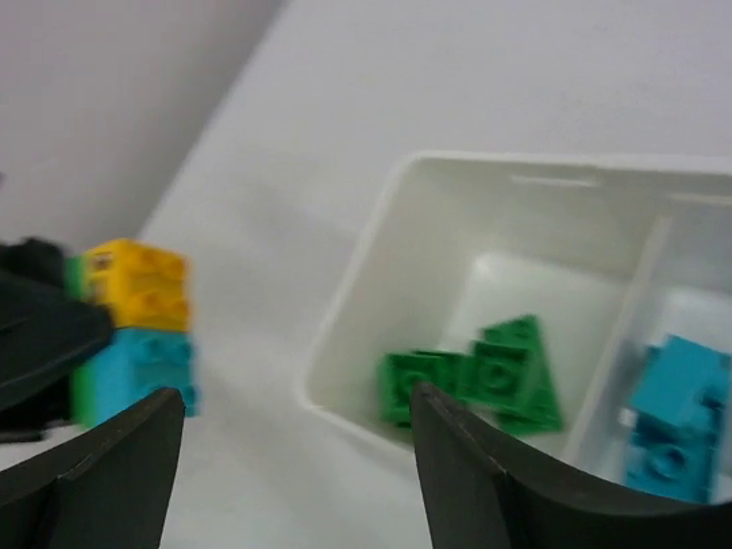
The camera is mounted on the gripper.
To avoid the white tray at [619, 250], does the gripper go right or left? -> left
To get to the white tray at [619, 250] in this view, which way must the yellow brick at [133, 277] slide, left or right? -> right
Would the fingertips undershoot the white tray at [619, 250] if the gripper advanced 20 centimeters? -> no
